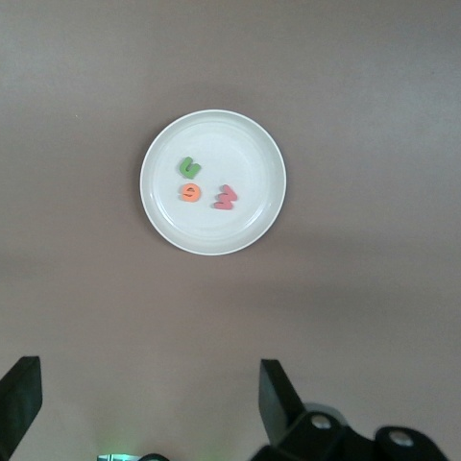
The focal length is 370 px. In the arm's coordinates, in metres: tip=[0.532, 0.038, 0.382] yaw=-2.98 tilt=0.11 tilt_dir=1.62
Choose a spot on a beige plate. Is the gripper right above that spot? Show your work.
Beige plate: at (253, 155)
Where the gripper would land: (171, 214)
Offset right in the picture ≈ 0.113 m
Offset up in the picture ≈ 0.082 m
Picture right, in the arm's axes = (cos(yaw), sin(yaw)) = (cos(-2.98), sin(-2.98)) = (-0.987, -0.161)
Picture up, in the arm's axes = (-sin(yaw), cos(yaw)) = (0.161, -0.987)
Move = offset right * picture right + offset up * picture up = 0.113 * (-0.987, -0.161) + 0.082 * (0.161, -0.987) = (-0.098, -0.099) m
New position = tip + move = (0.532, 0.038) + (-0.098, -0.099) = (0.434, -0.061) m
Length of the move = sqrt((-0.098)^2 + (-0.099)^2) = 0.139 m
Lined up (within 0.02 m)? 0.139 >= 0.02, so no
